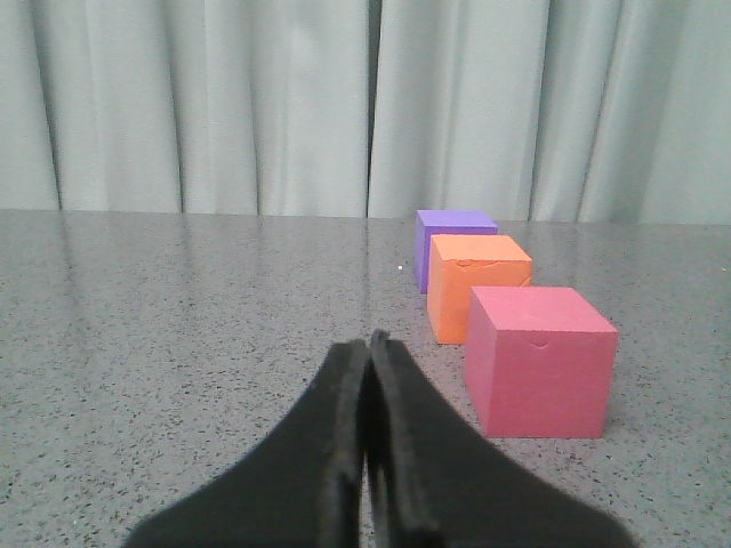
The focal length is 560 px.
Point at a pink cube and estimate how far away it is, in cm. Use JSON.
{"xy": [541, 347], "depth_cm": 27.3}
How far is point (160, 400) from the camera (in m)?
0.314
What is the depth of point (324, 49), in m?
0.671
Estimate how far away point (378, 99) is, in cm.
68.7
